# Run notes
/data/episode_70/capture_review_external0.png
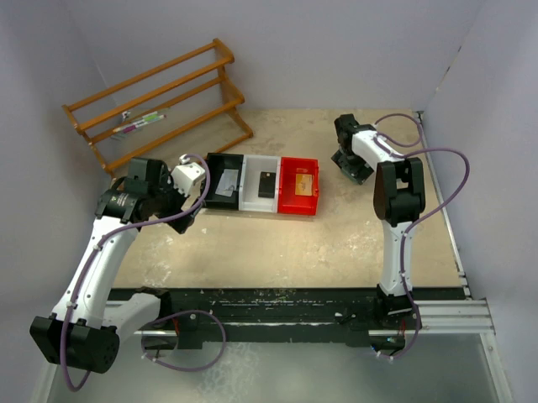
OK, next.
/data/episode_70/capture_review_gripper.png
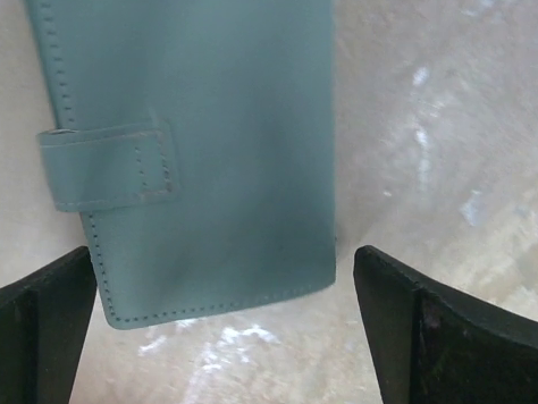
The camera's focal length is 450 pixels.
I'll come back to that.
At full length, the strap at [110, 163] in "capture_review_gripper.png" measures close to 0.03m.
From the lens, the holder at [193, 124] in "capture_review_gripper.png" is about 0.12m away.
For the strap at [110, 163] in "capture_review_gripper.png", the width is 0.02m.
